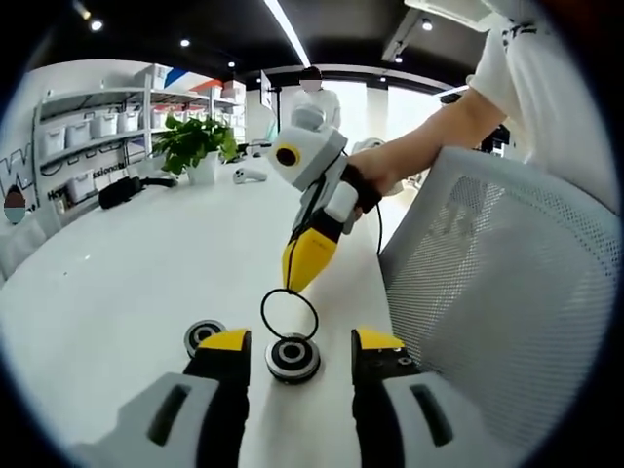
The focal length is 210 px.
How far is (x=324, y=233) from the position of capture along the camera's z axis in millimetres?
159

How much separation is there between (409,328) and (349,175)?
19.2 centimetres

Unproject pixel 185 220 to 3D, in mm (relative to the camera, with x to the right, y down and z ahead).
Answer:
(-278, -36, 407)

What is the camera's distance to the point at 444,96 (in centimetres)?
392.8

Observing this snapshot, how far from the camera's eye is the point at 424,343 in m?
0.180

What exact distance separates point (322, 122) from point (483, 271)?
0.736ft

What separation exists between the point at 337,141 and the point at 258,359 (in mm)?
218

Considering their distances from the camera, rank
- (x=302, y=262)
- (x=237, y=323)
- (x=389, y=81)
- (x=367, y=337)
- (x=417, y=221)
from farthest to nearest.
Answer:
(x=389, y=81)
(x=417, y=221)
(x=237, y=323)
(x=302, y=262)
(x=367, y=337)

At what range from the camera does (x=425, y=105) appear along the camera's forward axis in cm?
426.5

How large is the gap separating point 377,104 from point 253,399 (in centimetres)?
614.6

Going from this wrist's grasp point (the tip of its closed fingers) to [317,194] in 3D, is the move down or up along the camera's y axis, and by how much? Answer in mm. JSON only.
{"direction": "up", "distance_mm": 103}

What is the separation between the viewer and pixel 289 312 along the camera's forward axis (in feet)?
0.651

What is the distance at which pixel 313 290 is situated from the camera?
0.753 feet

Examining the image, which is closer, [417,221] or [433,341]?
[433,341]

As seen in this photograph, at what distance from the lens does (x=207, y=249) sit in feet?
0.996

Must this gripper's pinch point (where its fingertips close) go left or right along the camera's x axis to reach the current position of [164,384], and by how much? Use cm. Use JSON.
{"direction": "left", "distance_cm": 5.4}

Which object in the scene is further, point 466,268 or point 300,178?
point 300,178

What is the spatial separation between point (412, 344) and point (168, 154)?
35.70 inches

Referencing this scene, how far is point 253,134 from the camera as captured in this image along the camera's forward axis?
5.138 meters

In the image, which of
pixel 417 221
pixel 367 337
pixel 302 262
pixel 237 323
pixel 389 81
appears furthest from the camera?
pixel 389 81

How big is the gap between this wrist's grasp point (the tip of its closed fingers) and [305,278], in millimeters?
46

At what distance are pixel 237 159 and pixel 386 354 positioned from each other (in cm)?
156.1

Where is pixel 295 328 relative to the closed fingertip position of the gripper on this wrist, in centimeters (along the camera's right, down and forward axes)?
(-1.5, 2.8, 6.5)

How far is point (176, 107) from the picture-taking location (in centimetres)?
241.9

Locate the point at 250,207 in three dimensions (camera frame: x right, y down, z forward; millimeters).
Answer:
(-139, -70, 473)

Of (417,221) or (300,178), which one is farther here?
(417,221)

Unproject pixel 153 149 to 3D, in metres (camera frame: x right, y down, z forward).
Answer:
(-0.597, -0.335, 0.574)
